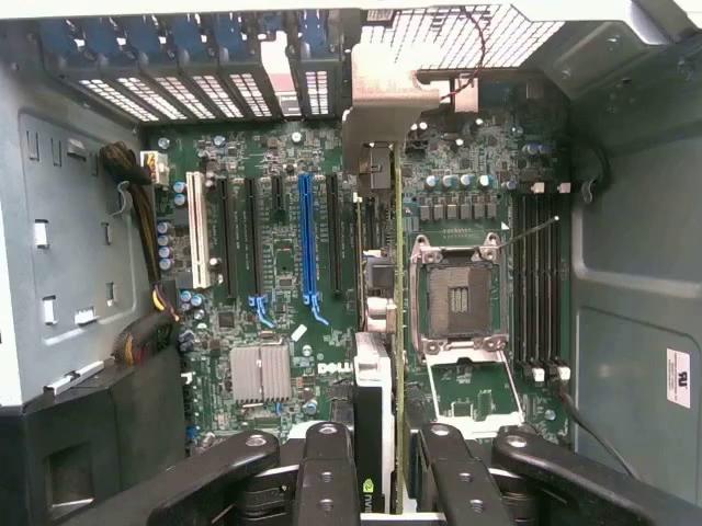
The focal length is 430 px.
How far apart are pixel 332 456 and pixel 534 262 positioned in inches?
11.49

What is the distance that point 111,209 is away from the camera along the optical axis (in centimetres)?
27.8

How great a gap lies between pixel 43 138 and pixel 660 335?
356 mm

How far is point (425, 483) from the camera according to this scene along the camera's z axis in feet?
0.31

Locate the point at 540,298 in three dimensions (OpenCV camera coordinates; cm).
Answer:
(15.1, 2.4, 34.0)

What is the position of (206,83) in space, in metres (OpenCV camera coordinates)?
(-0.081, -0.105, 0.244)

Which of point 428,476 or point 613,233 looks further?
point 613,233

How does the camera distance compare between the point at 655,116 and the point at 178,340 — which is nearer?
the point at 655,116

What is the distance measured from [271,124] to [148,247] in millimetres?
130

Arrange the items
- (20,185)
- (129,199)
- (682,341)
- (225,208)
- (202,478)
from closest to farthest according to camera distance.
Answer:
(202,478)
(20,185)
(682,341)
(129,199)
(225,208)

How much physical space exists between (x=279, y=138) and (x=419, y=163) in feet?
0.36

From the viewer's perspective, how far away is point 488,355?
33.7 cm

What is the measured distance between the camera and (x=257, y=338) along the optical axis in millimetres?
338

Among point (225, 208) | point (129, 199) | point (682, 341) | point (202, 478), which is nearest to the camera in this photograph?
point (202, 478)

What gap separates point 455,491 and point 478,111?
310 millimetres

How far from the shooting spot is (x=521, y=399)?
34.8 cm

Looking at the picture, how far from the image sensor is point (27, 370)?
0.20 metres

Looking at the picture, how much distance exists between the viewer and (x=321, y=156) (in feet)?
1.08

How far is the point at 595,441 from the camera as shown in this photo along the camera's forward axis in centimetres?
32.0

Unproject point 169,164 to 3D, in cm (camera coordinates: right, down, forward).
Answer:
(-13.7, -7.9, 32.6)

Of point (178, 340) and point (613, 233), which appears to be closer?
point (613, 233)

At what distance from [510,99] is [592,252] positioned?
0.13 m

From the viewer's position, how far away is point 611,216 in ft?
0.98
